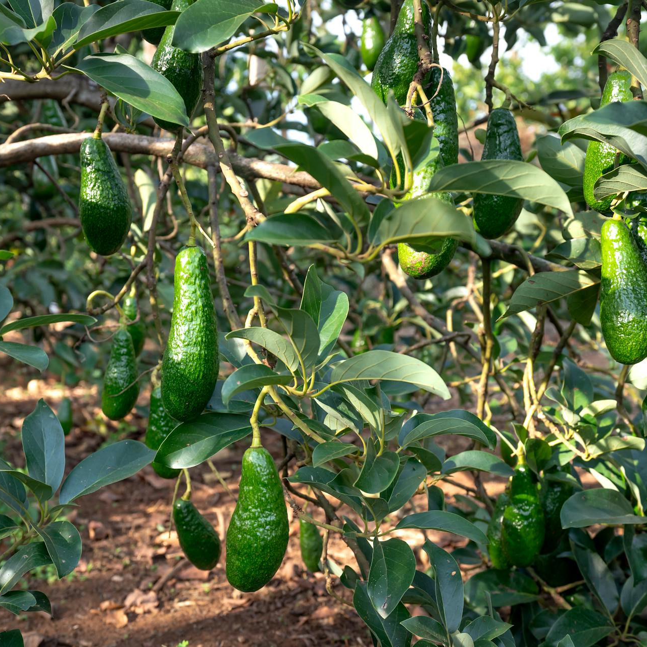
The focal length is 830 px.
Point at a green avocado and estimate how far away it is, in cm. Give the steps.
Pixel: (190, 339)
Edges: (186, 420), (195, 247)
Apparent span = √((195 - 186)² + (420 - 247)²) = 173 px
True span ≈ 15.9 cm
Depth = focal length · true span / apparent span = 830 · 15.9 / 173 = 76.3 cm
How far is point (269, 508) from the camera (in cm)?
74.7
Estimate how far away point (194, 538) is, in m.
0.999
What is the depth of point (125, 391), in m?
1.025
